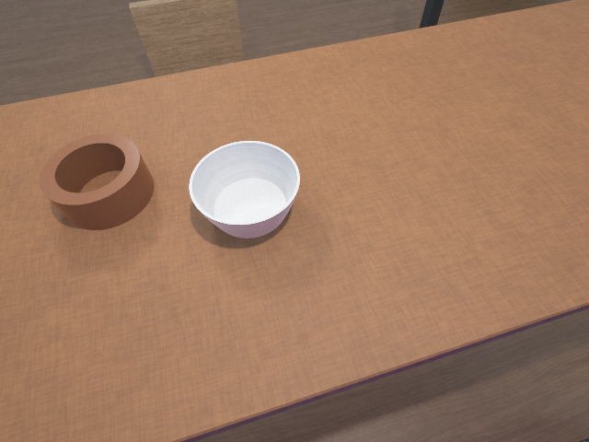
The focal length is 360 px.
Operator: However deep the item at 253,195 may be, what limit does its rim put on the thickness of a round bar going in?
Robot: Approximately 11.3 centimeters.
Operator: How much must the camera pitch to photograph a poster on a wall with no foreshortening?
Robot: Approximately 55 degrees.
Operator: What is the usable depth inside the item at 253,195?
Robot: Approximately 4.6 centimeters.
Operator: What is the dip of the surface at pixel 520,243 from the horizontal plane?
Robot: Approximately 0 degrees.
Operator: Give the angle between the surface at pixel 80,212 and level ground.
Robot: Approximately 90 degrees.
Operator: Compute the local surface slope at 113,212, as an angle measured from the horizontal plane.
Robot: Approximately 90 degrees.
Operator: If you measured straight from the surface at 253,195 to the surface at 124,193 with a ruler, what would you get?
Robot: Approximately 14.2 centimeters.
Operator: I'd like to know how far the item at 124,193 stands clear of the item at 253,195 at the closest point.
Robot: Approximately 6.4 centimeters.
